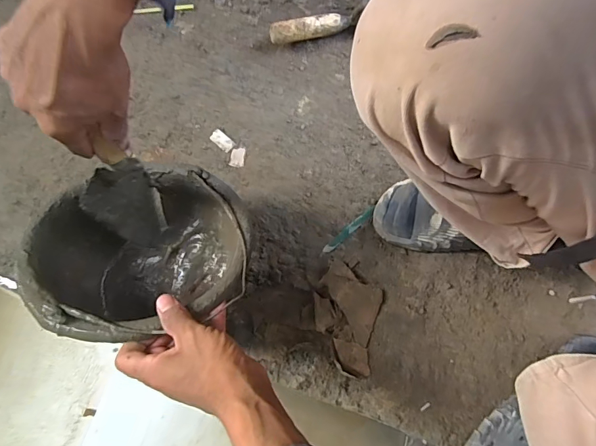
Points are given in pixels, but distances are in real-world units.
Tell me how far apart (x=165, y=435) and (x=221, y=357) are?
0.435m

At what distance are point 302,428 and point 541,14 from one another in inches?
42.29

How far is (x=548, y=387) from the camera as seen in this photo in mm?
494

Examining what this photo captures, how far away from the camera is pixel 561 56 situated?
7.55 inches

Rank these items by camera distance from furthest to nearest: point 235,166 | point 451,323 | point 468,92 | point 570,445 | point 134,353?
point 235,166 → point 451,323 → point 570,445 → point 134,353 → point 468,92

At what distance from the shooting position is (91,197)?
1.520 feet

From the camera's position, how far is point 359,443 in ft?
3.432

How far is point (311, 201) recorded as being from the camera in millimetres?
638

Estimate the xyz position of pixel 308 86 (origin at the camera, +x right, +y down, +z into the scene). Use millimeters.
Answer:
(18, -236, 681)

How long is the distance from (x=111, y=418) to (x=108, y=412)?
0.039 feet

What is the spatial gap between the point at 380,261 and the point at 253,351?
0.240m

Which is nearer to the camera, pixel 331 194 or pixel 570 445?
pixel 570 445

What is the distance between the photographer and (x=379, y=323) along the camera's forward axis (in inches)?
23.35

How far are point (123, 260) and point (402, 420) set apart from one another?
470 mm

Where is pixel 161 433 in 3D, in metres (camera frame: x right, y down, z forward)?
(-0.227, 0.353, 0.658)

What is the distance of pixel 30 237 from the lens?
1.488 feet

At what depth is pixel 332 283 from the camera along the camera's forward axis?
0.579 metres

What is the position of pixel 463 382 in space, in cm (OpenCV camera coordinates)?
(24.2, 23.4, 57.7)

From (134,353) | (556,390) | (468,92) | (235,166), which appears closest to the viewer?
(468,92)

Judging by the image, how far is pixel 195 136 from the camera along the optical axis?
0.682 m

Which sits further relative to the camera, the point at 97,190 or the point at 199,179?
the point at 199,179

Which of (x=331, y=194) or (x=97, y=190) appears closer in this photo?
(x=97, y=190)

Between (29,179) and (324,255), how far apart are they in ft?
1.743
